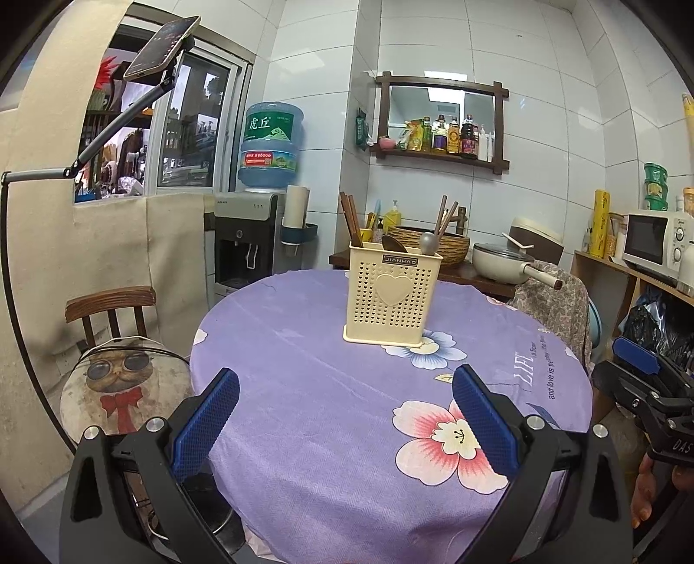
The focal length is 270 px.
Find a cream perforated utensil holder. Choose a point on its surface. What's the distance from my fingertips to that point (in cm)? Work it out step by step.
Where the fingertips would meet: at (346, 361), depth: about 13.1 cm
Cream perforated utensil holder: at (391, 286), depth: about 39.4 cm
Ahead = object depth - fingertip depth = 39.4 - 13.1 = 26.3 cm
Right of the fingertips: about 6.7 cm
Down from the fingertips: about -4.2 cm
Straight-line distance = sqrt(ahead^2 + right^2 + down^2) = sqrt(26.3^2 + 6.7^2 + (-4.2)^2) = 27.5 cm
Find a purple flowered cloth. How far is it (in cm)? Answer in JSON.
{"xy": [345, 453], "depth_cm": 21.6}
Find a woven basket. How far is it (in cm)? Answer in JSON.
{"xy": [454, 245], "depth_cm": 101.1}
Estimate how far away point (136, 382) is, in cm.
36.6
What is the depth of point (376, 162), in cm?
139.4
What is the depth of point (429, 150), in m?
1.204
